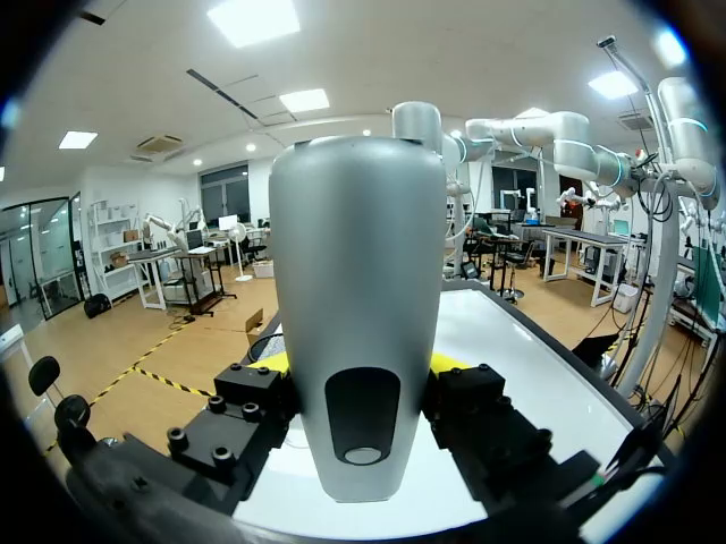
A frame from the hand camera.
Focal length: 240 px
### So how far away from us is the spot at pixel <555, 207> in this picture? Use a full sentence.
Measured from the camera, the spot at pixel <555, 207> is 4.719 metres away.

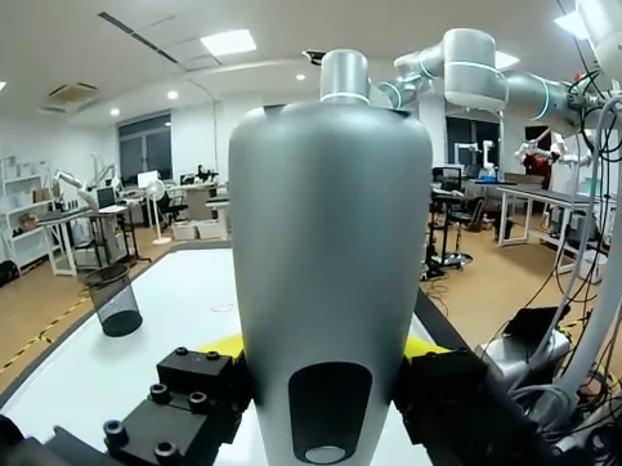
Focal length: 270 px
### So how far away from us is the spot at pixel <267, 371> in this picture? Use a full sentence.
Measured from the camera, the spot at pixel <267, 371> is 0.076 metres away.

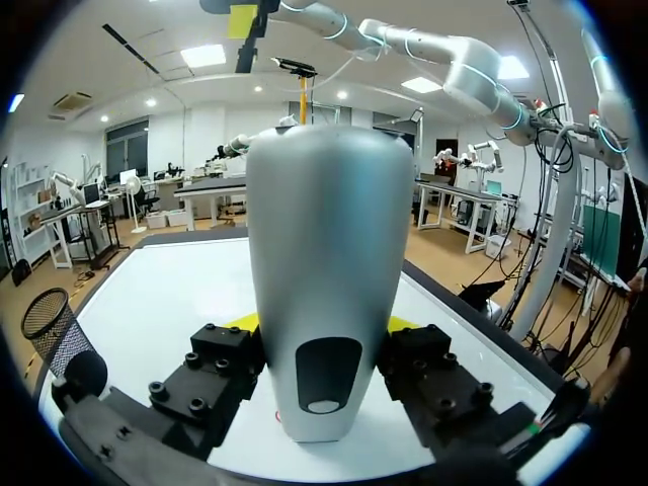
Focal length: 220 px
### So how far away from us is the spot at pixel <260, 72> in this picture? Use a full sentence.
Measured from the camera, the spot at pixel <260, 72> is 2.748 metres away.

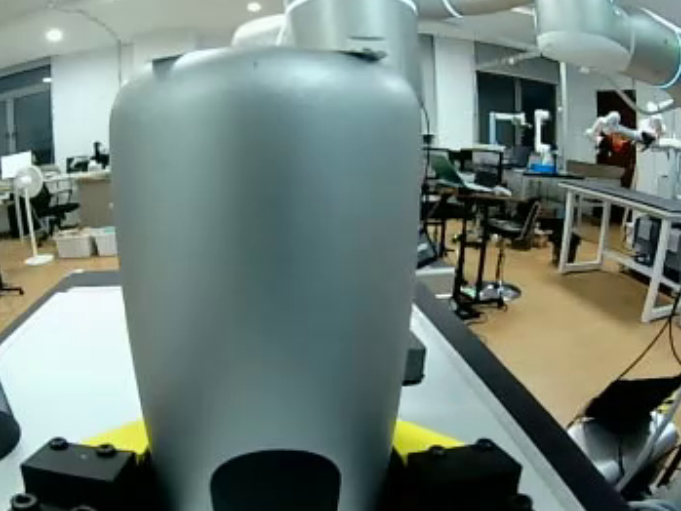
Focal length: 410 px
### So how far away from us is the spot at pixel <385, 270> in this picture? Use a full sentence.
Measured from the camera, the spot at pixel <385, 270> is 0.073 metres away.

